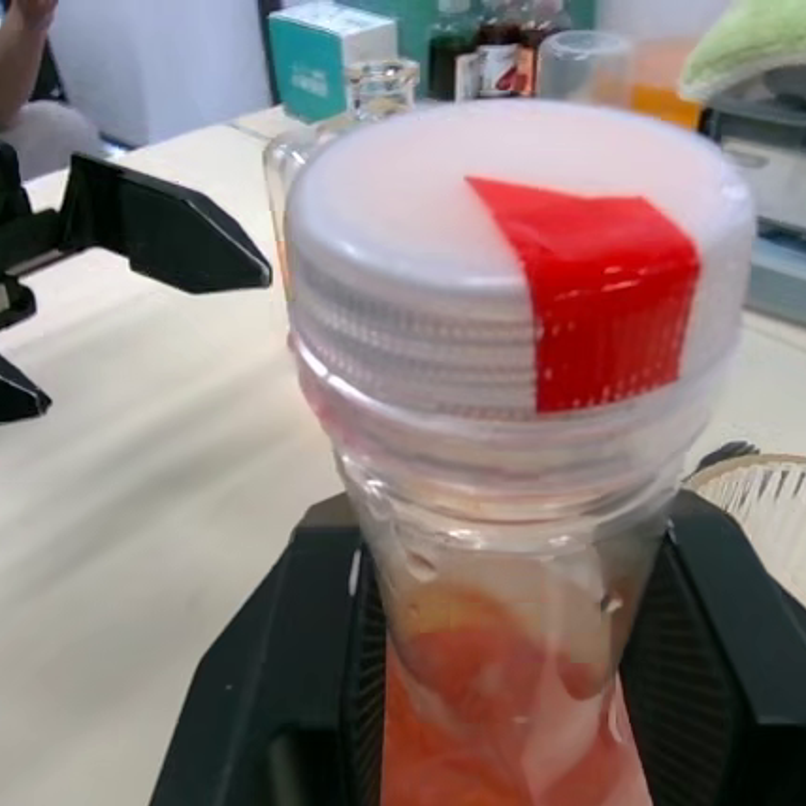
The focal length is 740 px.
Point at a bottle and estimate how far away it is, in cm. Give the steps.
Location: (454, 76)
Opposite edges: (430, 50), (477, 50)
Size in pixels = 477 - 430 = 47 px
Actual size: about 3.5 cm
Distance = focal length * actual size / size in pixels = 740 * 3.5 / 47 = 55.1 cm
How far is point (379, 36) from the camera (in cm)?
57.6
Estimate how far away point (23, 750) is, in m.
0.23
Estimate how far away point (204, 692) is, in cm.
6.1
